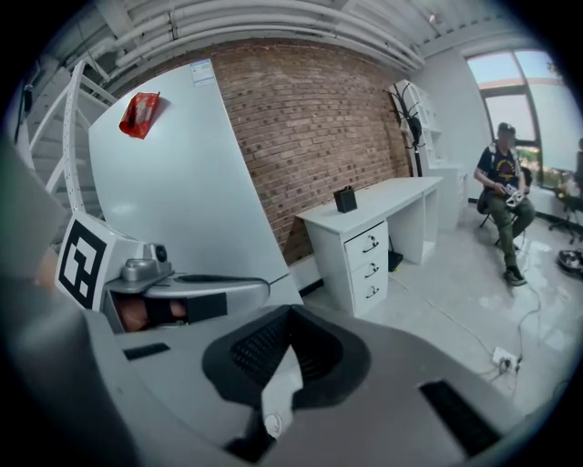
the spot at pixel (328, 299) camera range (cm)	108.3
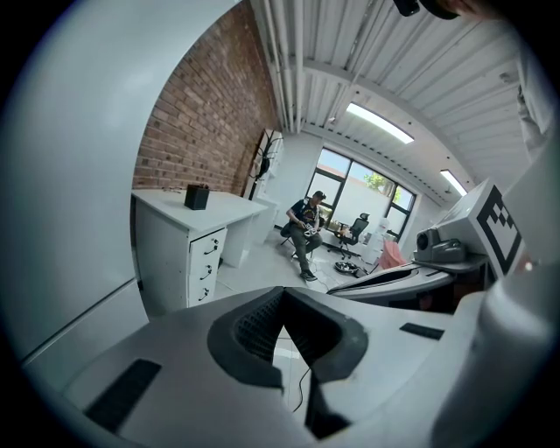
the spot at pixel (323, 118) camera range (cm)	242.9
